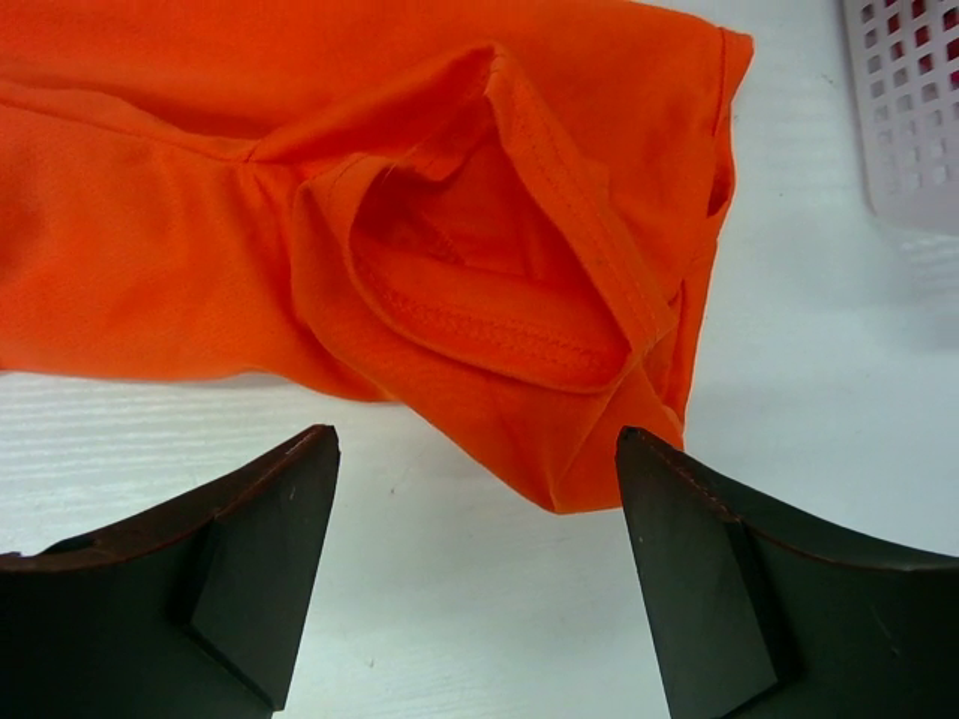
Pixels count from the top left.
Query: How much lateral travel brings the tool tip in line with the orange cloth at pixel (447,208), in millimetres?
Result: Left: 9mm.
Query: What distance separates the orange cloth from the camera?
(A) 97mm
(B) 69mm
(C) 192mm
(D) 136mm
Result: (C) 192mm
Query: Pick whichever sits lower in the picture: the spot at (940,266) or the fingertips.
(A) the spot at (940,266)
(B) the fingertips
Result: (B) the fingertips
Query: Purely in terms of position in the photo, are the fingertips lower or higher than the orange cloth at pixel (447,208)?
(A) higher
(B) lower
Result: (B) lower
